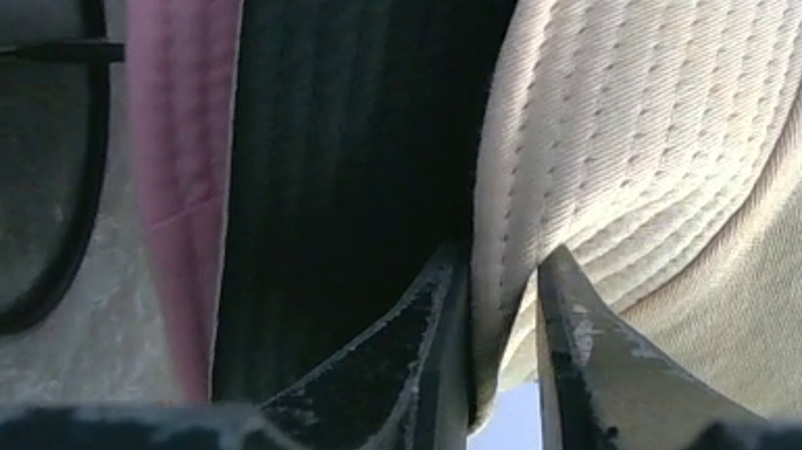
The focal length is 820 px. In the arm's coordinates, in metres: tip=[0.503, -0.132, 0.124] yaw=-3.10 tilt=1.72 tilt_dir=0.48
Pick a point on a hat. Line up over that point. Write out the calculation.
Hat: pixel (786, 119)
Going straight down, the gripper lands at: (322, 271)
Gap right in the picture: about -0.036 m (as if seen from straight overhead; perspective puts the point's pixel right of the landing spot)
Gap up in the picture: about -0.005 m (as if seen from straight overhead; perspective puts the point's pixel above the landing spot)
Picture right, in the arm's axes = (cos(yaw), sin(yaw)) = (cos(-3.10), sin(-3.10)) = (-0.999, -0.042)
Picture up, in the arm's axes = (-sin(yaw), cos(yaw)) = (0.042, -0.999)
Move = gap right * picture right + gap up * picture up = -0.036 * (-0.999, -0.042) + (-0.005) * (0.042, -0.999) = (0.036, 0.007) m
New position = tip + move = (0.503, -0.132) + (0.036, 0.007) = (0.539, -0.125) m
Length of the move = sqrt(0.036^2 + 0.007^2) = 0.037 m
Already lined up (within 0.02 m)? 0.037 >= 0.02, so no
